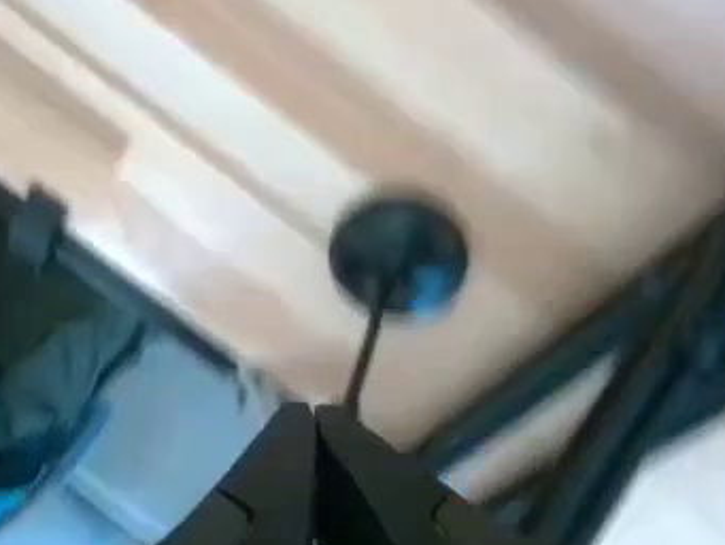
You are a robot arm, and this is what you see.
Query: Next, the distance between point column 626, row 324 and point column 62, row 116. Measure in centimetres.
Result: 29.2 centimetres.
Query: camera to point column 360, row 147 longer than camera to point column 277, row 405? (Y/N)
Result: N.
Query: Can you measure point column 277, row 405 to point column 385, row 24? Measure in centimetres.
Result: 21.8 centimetres.
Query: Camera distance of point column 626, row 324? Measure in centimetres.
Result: 32.5 centimetres.
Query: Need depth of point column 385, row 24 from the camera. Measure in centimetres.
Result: 29.7 centimetres.
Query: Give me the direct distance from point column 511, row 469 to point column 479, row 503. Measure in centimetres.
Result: 2.8 centimetres.
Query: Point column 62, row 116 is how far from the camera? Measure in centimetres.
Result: 35.1 centimetres.
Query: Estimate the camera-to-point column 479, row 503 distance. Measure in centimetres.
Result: 37.9 centimetres.
